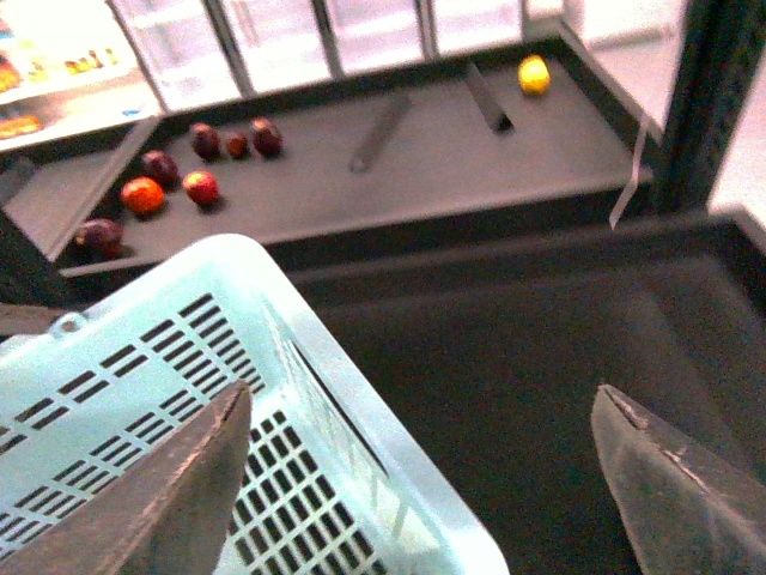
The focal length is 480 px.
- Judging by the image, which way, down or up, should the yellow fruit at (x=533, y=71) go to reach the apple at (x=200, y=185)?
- Down.
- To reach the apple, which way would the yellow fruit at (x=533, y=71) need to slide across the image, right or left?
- Left.
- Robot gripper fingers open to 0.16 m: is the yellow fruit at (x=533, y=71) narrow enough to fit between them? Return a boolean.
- True
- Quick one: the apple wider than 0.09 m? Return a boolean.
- False
